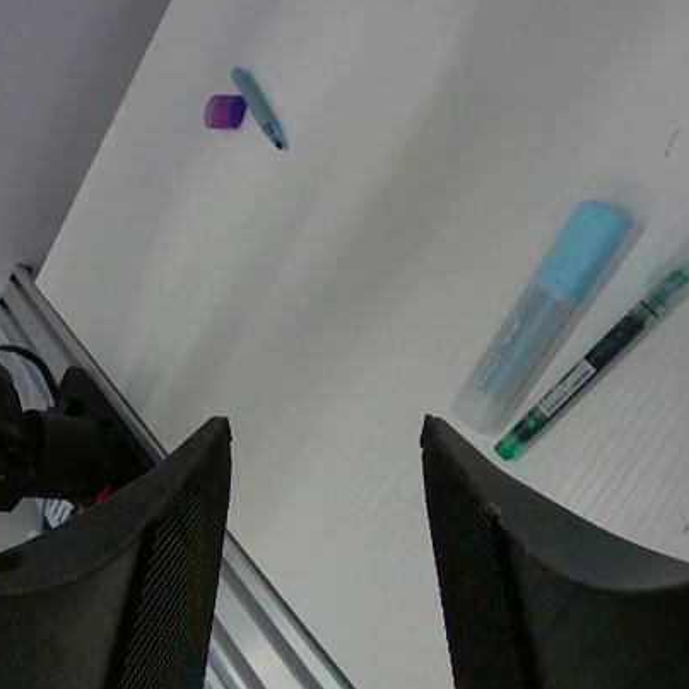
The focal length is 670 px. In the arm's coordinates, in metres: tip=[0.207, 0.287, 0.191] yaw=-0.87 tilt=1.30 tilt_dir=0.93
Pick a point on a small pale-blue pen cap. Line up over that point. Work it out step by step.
Small pale-blue pen cap: pixel (597, 228)
Where the gripper would land: (599, 502)
Error right in the image ≈ 0.022 m
Error up in the image ≈ 0.114 m
Image right, in the arm's axes = (cos(yaw), sin(yaw)) = (cos(-0.87), sin(-0.87)) = (0.645, -0.764)
Image up, in the arm's axes = (-sin(yaw), cos(yaw)) = (0.764, 0.645)
Move = error right · image right + error up · image up = 0.022 · (0.645, -0.764) + 0.114 · (0.764, 0.645) = (0.101, 0.057) m
Target = tip + move = (0.207, 0.287) + (0.101, 0.057) = (0.308, 0.344) m
Length of the move = √(0.101² + 0.057²) = 0.116 m
Lined up before the move (within 0.02 m)? 0.116 ≥ 0.02, so no
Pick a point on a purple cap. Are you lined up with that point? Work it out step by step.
Purple cap: pixel (224, 111)
Where the gripper would land: (599, 502)
Error right in the image ≈ -0.232 m
Error up in the image ≈ 0.307 m
Image right, in the arm's axes = (cos(yaw), sin(yaw)) = (cos(-0.87), sin(-0.87)) = (0.645, -0.764)
Image up, in the arm's axes = (-sin(yaw), cos(yaw)) = (0.764, 0.645)
Move = error right · image right + error up · image up = -0.232 · (0.645, -0.764) + 0.307 · (0.764, 0.645) = (0.085, 0.375) m
Target = tip + move = (0.207, 0.287) + (0.085, 0.375) = (0.292, 0.662) m
Length of the move = √(0.085² + 0.375²) = 0.385 m
Lined up (within 0.02 m)? 0.385 ≥ 0.02, so no
